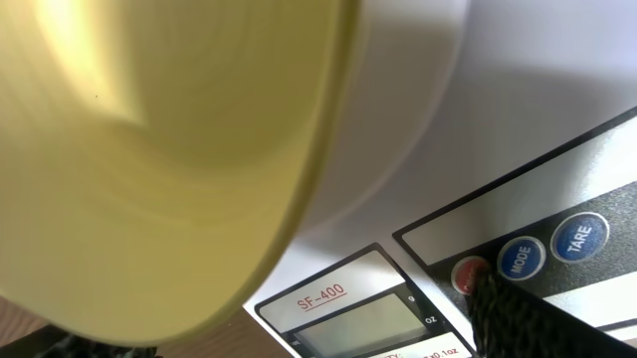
### In order to align with the white scale located at (479,118), should the arm translate left or right?
right

### How far is it, along the gripper's heading, from the fingertips to the white scale located at (479,118) in centimeters?
The white scale located at (479,118) is 0.6 cm ahead.

### State the lateral offset of the red button located at (467,272) with respect to the gripper tips. In centimeters, please.
My estimate is 4.4 cm right.

### Operator question: is the pale-yellow bowl located at (149,149) on the right of the gripper? Reply YES or NO.
NO

### How far does the TCP still need to travel forward to reach the level of the pale-yellow bowl located at (149,149) in centimeters?
Close to 2.0 cm.

### by how far is the white scale located at (479,118) above or below the gripper axis in the wrist cam image
In centimeters, please.
Around 5.1 cm up, I think.

### Please report the distance between the lens and the red button located at (467,272). In centimeters, please.
Around 9.5 cm.

